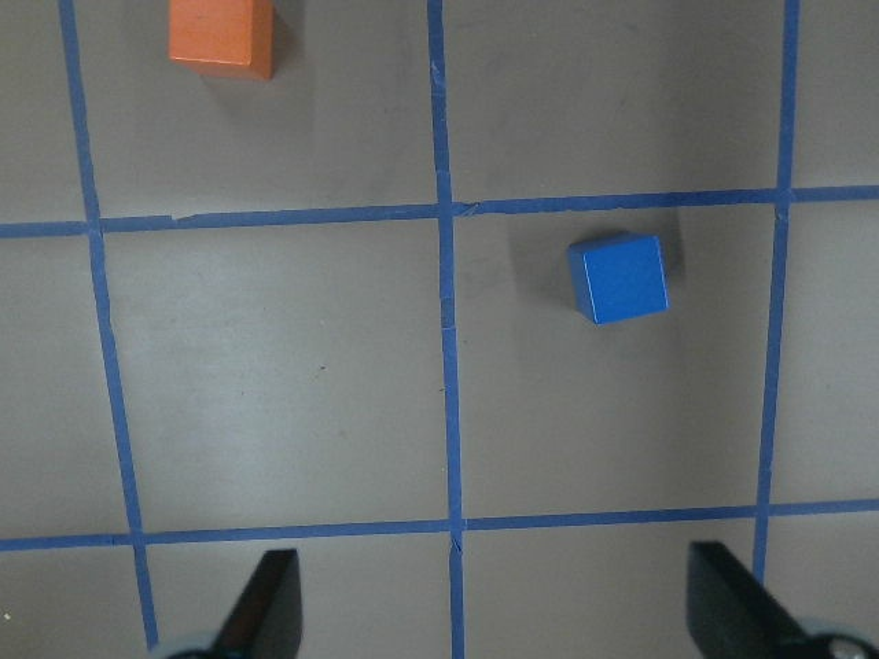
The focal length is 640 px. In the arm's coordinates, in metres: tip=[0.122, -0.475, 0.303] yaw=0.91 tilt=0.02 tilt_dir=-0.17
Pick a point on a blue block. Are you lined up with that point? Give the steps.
Blue block: pixel (618, 275)
Where the gripper would land: (455, 353)
Gap right in the picture ~ 0.103 m
Gap up in the picture ~ 0.058 m
Picture right, in the arm's axes = (cos(yaw), sin(yaw)) = (cos(0.91), sin(0.91)) = (0.614, 0.790)
Picture up, in the arm's axes = (-sin(yaw), cos(yaw)) = (-0.790, 0.614)
Move = gap right * picture right + gap up * picture up = 0.103 * (0.614, 0.790) + 0.058 * (-0.790, 0.614) = (0.017, 0.117) m
Goal = tip + move = (0.122, -0.475) + (0.017, 0.117) = (0.139, -0.358) m
Length of the move = sqrt(0.017**2 + 0.117**2) = 0.118 m
Lined up (within 0.02 m)? 0.118 >= 0.02, so no
